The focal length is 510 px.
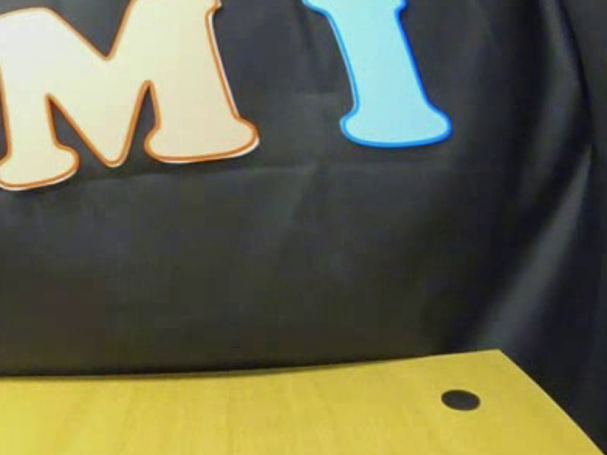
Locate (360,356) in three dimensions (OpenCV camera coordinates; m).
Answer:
(0.097, 0.217, 0.755)

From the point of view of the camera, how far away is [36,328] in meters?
0.639

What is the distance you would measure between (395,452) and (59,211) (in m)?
0.562

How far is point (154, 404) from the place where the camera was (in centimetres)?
60.4

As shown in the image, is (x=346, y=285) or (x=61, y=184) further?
(x=346, y=285)

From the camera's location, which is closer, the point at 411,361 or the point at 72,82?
the point at 72,82

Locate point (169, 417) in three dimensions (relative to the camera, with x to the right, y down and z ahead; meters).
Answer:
(-0.162, 0.277, 0.577)

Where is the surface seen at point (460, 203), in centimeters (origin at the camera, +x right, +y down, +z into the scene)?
(25.5, -5.3, 76.1)

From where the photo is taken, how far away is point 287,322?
720mm

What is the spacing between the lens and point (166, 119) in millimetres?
647

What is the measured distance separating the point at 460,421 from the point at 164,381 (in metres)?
0.436

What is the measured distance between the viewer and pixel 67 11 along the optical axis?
604mm

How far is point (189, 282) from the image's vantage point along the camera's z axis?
679 millimetres

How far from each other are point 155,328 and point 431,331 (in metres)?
0.440

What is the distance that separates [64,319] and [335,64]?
592mm

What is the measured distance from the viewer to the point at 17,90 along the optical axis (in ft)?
1.933

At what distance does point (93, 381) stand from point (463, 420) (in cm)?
54.9

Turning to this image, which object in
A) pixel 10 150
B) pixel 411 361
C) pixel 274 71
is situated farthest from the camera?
pixel 411 361

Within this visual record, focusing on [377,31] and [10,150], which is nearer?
[10,150]

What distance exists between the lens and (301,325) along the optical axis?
0.725 meters

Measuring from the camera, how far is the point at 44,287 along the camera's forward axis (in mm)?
630

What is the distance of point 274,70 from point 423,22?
0.291m

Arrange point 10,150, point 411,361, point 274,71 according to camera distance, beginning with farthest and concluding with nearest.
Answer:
1. point 411,361
2. point 274,71
3. point 10,150
